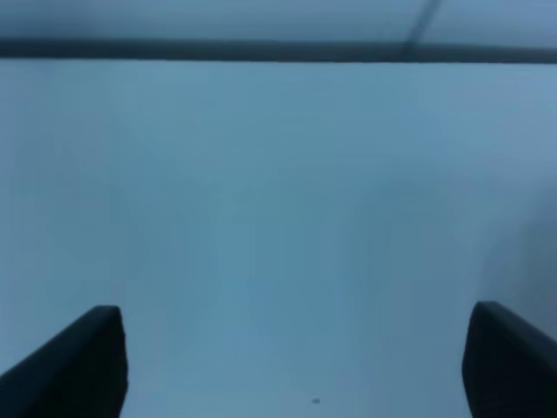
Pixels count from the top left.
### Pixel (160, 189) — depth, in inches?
around 13.2 in

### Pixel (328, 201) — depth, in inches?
around 13.1 in

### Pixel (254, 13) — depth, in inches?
around 13.6 in

